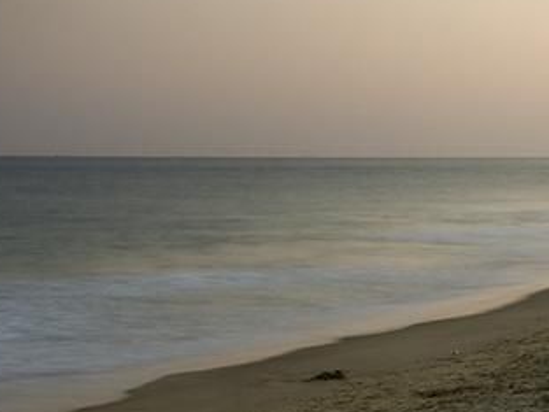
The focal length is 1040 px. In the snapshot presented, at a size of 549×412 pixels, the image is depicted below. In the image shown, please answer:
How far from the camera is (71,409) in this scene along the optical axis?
15383mm

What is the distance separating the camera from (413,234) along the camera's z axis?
53.8 meters

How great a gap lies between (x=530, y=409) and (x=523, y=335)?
7.96 metres

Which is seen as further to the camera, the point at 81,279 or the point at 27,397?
the point at 81,279

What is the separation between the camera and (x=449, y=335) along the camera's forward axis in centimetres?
2021

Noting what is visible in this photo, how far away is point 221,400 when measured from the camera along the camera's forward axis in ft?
49.5

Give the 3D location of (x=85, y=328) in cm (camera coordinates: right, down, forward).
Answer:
(-435, 283, 2403)

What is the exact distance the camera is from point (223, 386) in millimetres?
16316

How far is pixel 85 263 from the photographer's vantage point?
138ft

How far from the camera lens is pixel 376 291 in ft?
97.5

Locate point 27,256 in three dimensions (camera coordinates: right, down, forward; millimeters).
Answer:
(-10713, 2219, 45562)

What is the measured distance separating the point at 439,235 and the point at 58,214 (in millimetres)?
34286

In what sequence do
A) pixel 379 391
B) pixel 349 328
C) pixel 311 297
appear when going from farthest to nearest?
pixel 311 297, pixel 349 328, pixel 379 391

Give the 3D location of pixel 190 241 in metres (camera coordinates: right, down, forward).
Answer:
(-4.20, 1.76, 52.24)

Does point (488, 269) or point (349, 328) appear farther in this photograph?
point (488, 269)

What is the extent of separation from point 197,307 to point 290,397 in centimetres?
1273

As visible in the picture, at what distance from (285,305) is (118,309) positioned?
4367 millimetres

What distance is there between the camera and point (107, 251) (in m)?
47.6

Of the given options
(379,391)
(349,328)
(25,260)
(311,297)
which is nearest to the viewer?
(379,391)

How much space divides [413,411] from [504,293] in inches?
658

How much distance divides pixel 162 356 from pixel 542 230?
123ft

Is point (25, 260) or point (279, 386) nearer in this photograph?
point (279, 386)

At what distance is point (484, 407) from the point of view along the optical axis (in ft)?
37.7
